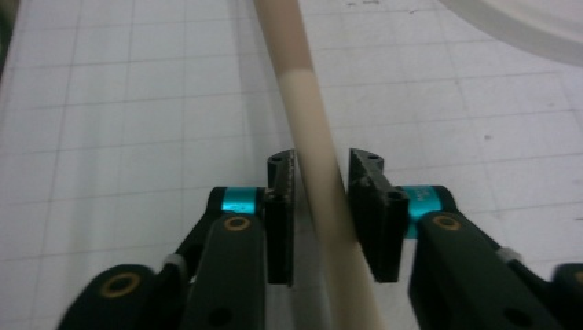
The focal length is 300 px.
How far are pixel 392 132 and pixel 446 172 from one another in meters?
0.025

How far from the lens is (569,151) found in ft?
0.394

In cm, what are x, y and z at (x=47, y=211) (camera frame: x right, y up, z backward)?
(-8.6, -1.6, -10.5)

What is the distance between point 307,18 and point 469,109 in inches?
3.21

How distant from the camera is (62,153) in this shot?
4.40 inches

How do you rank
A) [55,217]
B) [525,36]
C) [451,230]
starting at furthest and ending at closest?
1. [525,36]
2. [55,217]
3. [451,230]

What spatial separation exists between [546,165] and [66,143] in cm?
18.8

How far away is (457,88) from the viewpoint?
128 millimetres

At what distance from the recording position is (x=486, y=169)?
0.116m

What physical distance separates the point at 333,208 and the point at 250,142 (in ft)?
0.147

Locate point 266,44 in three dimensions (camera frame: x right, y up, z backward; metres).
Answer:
(-0.011, 0.053, -0.131)

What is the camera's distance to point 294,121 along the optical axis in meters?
0.097

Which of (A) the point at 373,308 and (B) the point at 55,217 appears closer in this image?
(A) the point at 373,308

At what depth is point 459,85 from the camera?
0.420 ft

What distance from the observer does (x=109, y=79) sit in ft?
0.403

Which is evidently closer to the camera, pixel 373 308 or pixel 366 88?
pixel 373 308

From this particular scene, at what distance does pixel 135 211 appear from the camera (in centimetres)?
10.6
